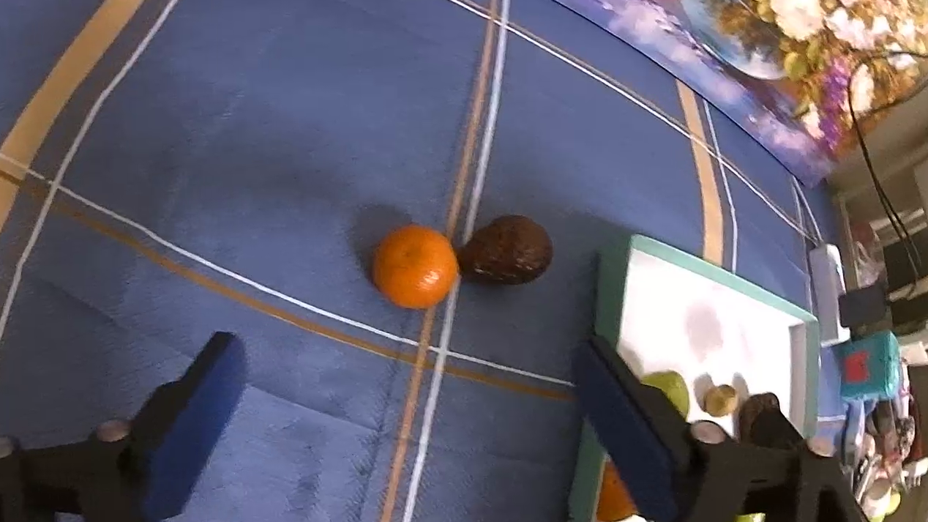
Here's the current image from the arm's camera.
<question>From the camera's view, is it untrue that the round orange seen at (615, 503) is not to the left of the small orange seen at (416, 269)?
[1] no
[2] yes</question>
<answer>[1]</answer>
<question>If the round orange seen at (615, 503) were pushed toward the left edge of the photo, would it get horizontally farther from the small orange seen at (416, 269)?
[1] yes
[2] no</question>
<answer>[2]</answer>
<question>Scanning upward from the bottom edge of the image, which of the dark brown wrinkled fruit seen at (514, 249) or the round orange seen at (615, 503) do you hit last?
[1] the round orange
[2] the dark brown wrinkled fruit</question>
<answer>[2]</answer>
